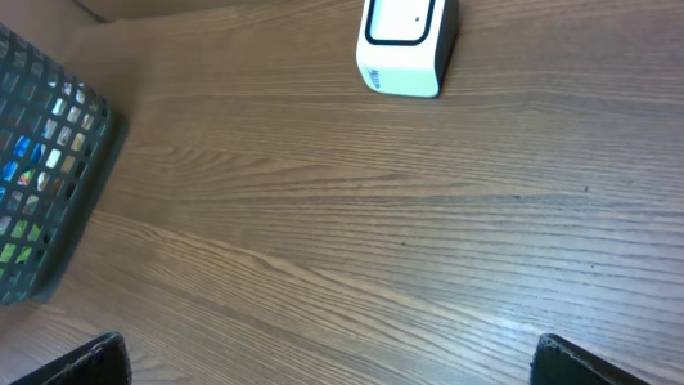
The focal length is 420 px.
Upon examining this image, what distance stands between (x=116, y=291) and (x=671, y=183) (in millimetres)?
657

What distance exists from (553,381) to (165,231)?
0.576 meters

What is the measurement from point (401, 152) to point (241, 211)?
0.218 meters

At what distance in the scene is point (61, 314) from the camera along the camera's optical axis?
62.1 cm

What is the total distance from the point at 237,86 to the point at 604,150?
469 mm

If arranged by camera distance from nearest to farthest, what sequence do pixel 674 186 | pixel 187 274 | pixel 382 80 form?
pixel 674 186 → pixel 382 80 → pixel 187 274

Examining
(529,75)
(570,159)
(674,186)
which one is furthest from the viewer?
(529,75)

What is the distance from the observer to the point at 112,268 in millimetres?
604

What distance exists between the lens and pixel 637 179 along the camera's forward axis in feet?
1.173

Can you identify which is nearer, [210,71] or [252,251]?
[252,251]

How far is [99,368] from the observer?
0.082 metres

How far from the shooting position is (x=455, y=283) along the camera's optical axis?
392mm

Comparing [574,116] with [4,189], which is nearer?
[574,116]

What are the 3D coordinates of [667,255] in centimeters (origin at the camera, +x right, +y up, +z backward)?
(25.5, -4.9, -33.2)

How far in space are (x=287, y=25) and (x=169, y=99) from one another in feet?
0.762

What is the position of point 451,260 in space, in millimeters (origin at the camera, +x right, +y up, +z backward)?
(104, -65, -400)

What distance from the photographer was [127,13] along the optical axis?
2.760ft

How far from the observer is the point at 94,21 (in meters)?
0.924

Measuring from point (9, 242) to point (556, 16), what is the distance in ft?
2.433

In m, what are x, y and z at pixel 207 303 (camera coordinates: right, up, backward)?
(-0.167, -0.137, -0.507)

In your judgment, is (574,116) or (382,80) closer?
(574,116)

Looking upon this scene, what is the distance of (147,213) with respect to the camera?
609 mm

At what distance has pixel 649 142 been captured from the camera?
0.363 meters
